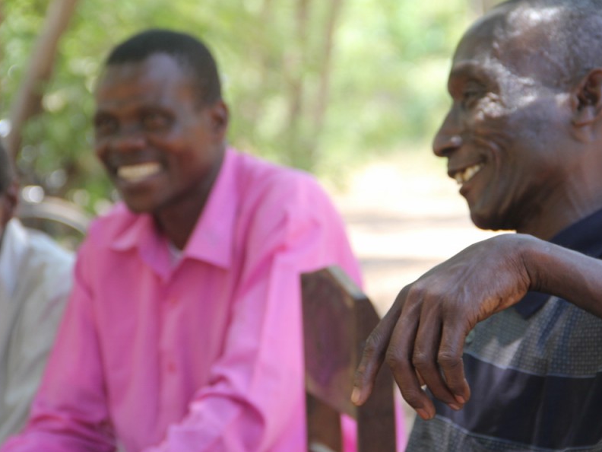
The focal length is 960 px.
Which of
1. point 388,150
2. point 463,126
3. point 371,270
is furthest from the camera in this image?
point 388,150

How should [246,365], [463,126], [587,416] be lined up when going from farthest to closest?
1. [246,365]
2. [463,126]
3. [587,416]

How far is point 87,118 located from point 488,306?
4.81m

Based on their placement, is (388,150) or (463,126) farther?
(388,150)

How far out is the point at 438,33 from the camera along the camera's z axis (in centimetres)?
2437

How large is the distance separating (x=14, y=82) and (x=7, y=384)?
3.46m

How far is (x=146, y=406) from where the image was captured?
2.54m

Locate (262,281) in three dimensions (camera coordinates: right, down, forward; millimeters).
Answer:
(-94, 137, 2366)

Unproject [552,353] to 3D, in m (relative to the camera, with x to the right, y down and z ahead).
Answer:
(0.38, 0.19, 1.43)

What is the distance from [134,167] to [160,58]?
0.31 meters

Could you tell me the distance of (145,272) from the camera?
2641mm

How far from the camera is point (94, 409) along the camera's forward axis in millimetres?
2619

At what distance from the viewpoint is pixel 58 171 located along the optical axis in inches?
239

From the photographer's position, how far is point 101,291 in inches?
105

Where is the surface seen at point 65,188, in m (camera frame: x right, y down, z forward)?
(-1.47, -0.24, 6.05)

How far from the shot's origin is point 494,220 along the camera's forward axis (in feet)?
5.18

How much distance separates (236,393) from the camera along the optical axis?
2169mm

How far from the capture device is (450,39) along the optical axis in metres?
15.8

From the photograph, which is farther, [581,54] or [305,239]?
[305,239]

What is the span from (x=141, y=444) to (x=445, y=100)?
45.7ft

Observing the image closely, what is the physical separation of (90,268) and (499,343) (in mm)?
1466

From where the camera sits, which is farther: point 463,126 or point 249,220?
point 249,220

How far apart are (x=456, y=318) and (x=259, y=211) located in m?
1.47
